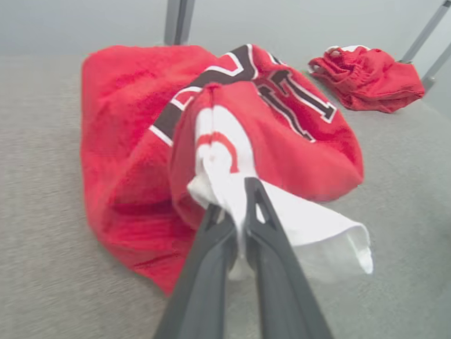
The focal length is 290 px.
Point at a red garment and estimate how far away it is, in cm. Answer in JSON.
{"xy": [374, 83], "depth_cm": 43.7}
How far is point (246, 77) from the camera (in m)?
0.169
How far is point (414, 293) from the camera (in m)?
0.250
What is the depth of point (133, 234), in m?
0.173
